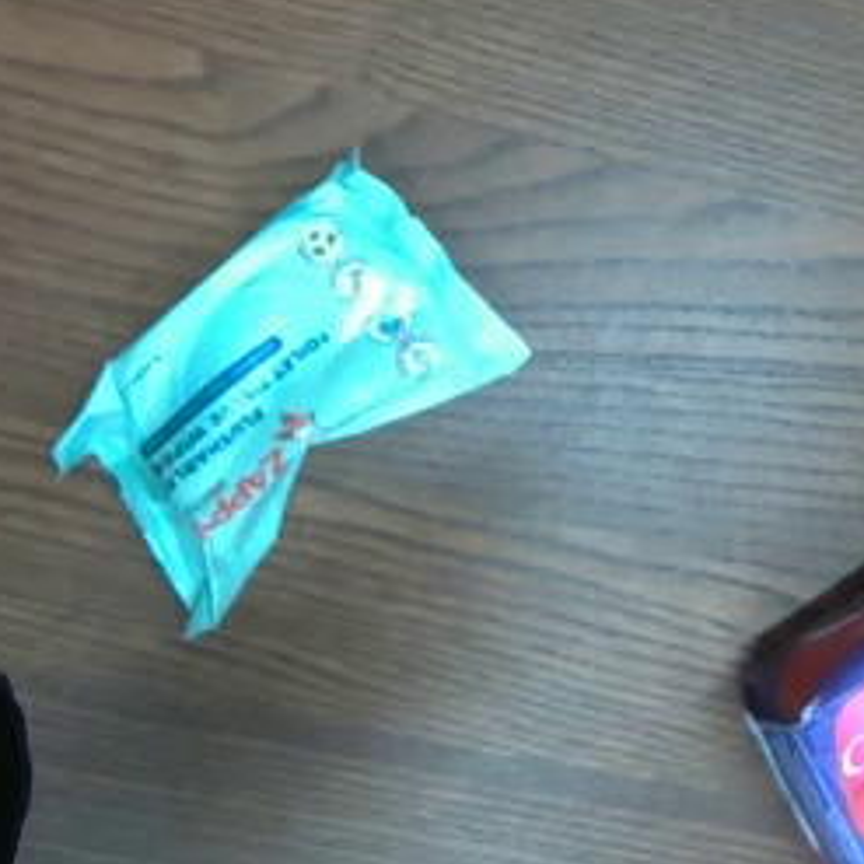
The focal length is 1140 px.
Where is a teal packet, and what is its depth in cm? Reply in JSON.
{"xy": [334, 330], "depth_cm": 32.9}
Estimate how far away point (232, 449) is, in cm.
32.6
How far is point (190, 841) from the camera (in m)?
0.334
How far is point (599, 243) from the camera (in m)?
0.371
